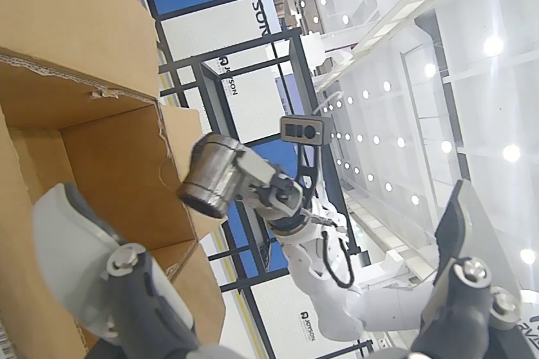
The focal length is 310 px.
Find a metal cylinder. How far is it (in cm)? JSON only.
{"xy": [213, 180], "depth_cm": 29.2}
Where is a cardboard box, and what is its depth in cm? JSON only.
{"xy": [58, 100], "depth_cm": 31.6}
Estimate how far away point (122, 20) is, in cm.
35.2
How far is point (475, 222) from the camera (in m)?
0.099
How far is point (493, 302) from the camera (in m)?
0.081
